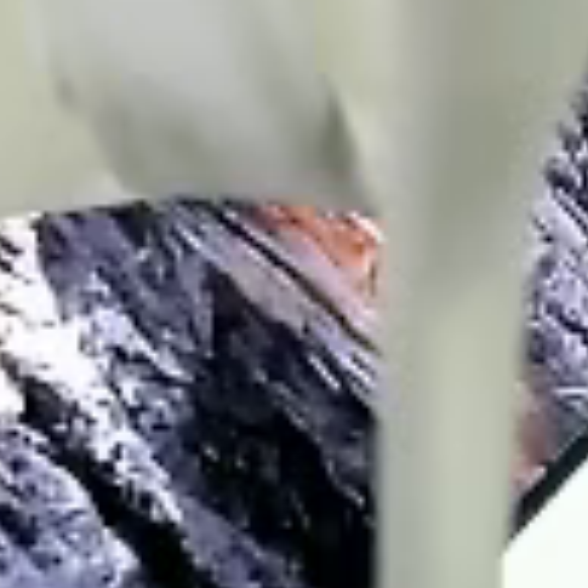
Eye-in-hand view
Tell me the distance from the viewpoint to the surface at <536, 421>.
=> 397 millimetres
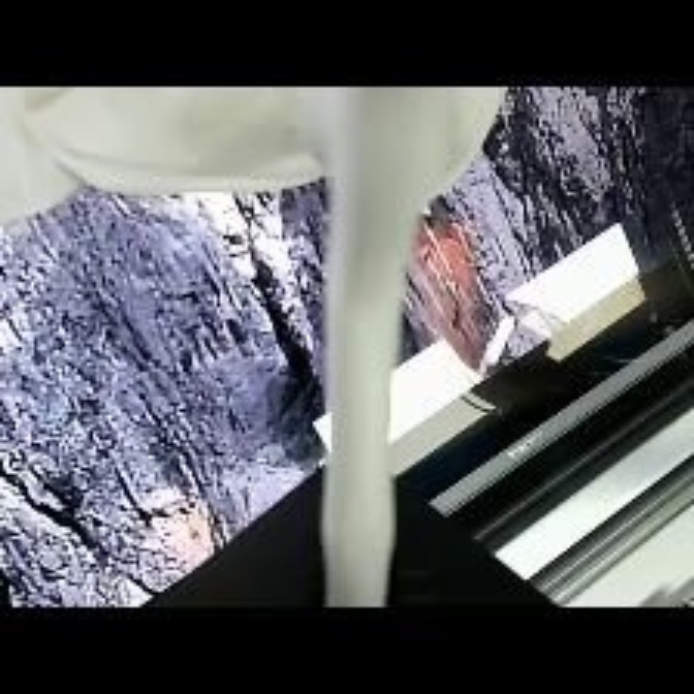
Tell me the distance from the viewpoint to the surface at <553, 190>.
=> 426 millimetres
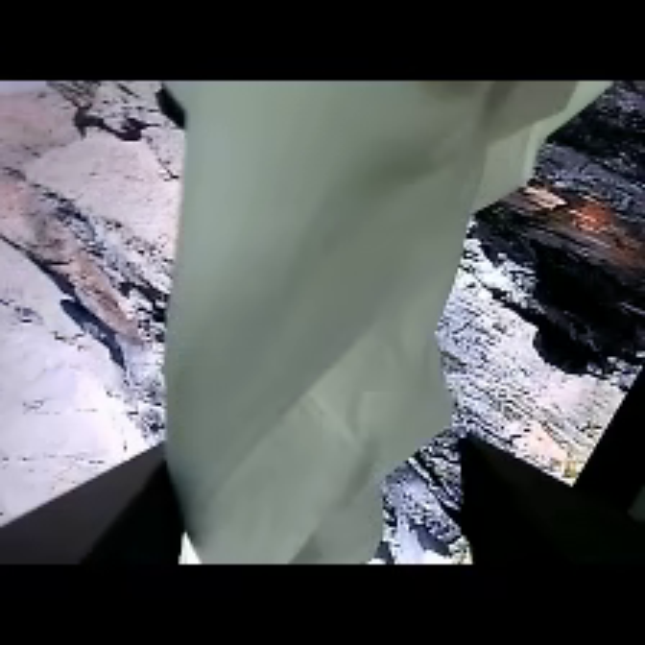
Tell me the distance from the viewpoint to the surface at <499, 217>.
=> 514 millimetres
